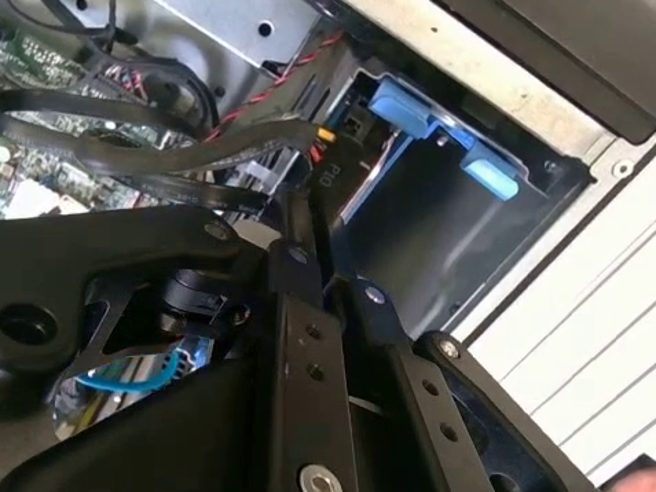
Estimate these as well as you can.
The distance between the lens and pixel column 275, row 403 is seventy-six millimetres.
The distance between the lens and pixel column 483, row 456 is one hundred seven millimetres.
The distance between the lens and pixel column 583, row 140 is one hundred forty-three millimetres.
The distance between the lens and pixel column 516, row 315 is three hundred sixty-two millimetres.
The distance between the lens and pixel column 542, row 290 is three hundred fifty-four millimetres.
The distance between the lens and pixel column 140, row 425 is seventy millimetres.
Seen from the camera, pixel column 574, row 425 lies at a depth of four hundred six millimetres.
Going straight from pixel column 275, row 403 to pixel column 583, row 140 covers one hundred ten millimetres.
